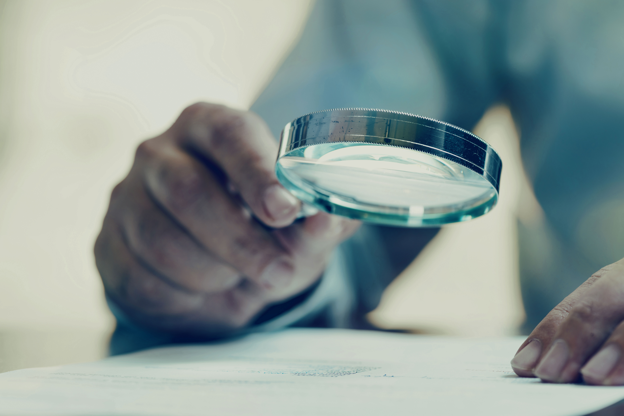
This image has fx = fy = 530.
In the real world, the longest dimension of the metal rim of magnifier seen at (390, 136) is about 2.9 inches.
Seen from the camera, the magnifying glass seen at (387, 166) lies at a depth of 7.9 inches.
